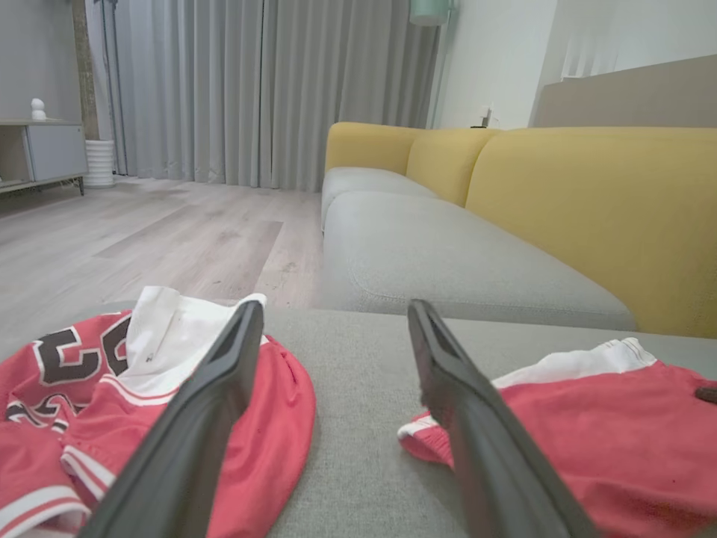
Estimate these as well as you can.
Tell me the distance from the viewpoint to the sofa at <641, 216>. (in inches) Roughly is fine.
31 in
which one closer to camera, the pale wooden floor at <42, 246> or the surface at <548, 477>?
The surface at <548, 477>
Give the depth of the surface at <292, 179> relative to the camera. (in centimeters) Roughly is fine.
366 cm
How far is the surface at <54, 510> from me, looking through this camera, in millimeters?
143 mm
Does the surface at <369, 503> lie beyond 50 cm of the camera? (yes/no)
No
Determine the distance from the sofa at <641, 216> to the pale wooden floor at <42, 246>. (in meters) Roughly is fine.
2.15 m
